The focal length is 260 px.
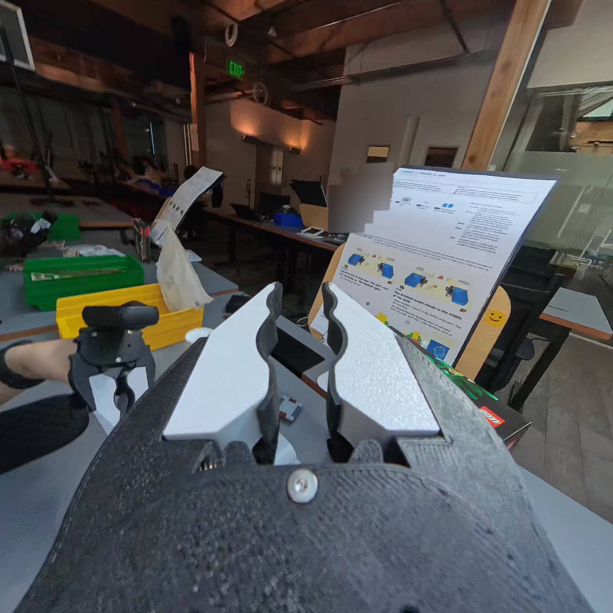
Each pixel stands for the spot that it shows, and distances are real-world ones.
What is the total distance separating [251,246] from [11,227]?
11.325 feet

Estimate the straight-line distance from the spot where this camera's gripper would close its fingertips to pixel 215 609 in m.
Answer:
0.130

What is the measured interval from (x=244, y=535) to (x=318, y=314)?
0.545 metres

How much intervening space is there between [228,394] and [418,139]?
202.99 inches

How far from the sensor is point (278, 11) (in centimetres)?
377.6

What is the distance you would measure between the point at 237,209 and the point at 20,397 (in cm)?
254.0

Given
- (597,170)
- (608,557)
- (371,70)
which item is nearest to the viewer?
(608,557)

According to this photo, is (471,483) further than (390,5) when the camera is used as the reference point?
No

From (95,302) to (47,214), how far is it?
0.843 meters

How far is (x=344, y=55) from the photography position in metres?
4.600

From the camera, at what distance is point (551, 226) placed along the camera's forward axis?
317.0cm

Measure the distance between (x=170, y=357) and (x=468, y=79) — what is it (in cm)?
498.6

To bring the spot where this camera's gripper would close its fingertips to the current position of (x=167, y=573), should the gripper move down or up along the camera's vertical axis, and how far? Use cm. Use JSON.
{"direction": "down", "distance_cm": 5.5}

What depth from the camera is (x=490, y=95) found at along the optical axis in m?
2.017

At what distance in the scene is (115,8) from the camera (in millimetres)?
3489

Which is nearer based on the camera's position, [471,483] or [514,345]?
[471,483]

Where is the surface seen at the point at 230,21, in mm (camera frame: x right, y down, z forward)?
(-1107, -4126, 3724)

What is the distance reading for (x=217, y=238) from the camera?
4.607 metres

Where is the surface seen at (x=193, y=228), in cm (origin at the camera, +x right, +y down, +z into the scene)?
(-196.9, -136.4, 447.5)

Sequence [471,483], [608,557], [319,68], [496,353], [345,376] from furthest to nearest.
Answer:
[319,68]
[496,353]
[608,557]
[345,376]
[471,483]

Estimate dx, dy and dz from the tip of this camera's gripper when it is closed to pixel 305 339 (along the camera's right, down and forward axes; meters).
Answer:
(-0.001, 0.117, 0.649)

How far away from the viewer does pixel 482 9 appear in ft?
9.431

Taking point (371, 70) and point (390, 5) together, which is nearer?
point (390, 5)

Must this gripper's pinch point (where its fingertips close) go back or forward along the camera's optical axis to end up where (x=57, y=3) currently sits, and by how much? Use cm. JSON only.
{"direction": "forward", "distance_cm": 300.5}

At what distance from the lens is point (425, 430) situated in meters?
0.064

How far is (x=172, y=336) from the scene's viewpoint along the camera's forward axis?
0.683 metres

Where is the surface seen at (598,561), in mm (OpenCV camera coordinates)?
(427, 373, 376)
